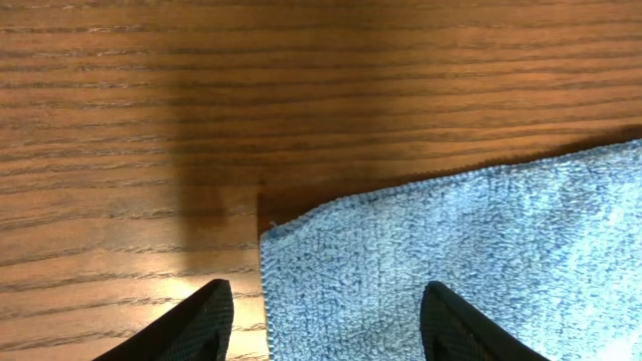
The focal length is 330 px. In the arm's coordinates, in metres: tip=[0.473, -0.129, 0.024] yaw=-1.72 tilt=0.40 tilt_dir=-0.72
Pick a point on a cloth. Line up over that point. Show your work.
Cloth: pixel (520, 232)
Going straight down, the gripper lands at: (304, 260)
Gap right in the picture ≈ 0.086 m
Gap up in the picture ≈ 0.010 m
Picture right, in the arm's axes = (cos(yaw), sin(yaw)) = (cos(-1.72), sin(-1.72)) = (-0.149, -0.989)
Picture up, in the arm's axes = (-sin(yaw), cos(yaw)) = (0.989, -0.149)
Move = gap right × picture right + gap up × picture up = 0.086 × (-0.149, -0.989) + 0.010 × (0.989, -0.149) = (-0.003, -0.087) m
Target = tip + move = (0.473, -0.129) + (-0.003, -0.087) = (0.470, -0.216) m
Distance to move = √((-0.003)² + (-0.087)²) = 0.087 m
Lined up to begin with (within 0.02 m)? 0.087 ≥ 0.02, so no
